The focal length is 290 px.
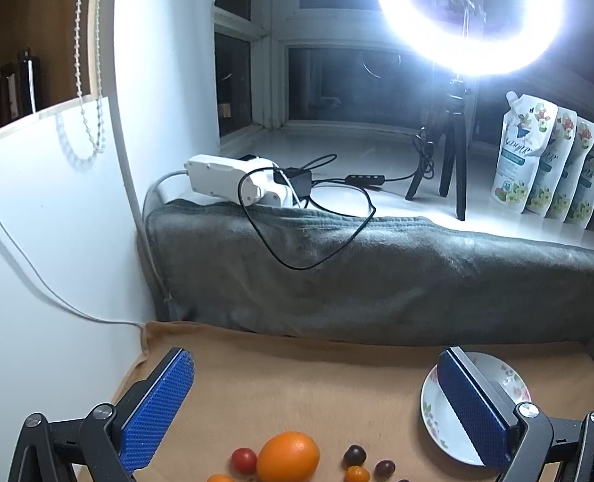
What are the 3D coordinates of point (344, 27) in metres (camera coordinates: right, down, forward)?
(0.143, -0.723, 0.772)

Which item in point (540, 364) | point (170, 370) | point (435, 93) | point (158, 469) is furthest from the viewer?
point (435, 93)

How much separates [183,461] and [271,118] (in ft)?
3.261

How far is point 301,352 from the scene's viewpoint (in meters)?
0.415

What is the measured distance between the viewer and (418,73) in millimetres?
864

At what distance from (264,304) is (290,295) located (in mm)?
46

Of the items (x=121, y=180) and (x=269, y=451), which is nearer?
(x=269, y=451)

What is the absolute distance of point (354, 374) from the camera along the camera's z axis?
0.379m

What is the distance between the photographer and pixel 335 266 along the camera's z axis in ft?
1.150

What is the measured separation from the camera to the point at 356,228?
348 millimetres

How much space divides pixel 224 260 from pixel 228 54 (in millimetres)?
747

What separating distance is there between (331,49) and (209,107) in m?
0.607

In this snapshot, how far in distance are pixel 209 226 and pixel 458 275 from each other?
0.328m

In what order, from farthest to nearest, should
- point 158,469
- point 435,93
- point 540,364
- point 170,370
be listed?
point 435,93, point 540,364, point 158,469, point 170,370

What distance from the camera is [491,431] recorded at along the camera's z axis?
5.5 cm

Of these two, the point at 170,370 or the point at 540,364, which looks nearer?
the point at 170,370

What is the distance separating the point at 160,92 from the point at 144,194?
0.169 metres

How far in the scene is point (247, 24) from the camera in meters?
0.671

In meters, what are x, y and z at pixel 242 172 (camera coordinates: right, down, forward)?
(-0.067, -0.083, 0.343)

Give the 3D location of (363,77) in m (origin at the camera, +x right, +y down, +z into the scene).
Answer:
(0.231, -0.603, 0.921)

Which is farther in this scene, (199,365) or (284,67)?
(284,67)

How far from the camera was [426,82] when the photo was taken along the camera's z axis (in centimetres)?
87.6

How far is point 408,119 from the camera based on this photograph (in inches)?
38.02
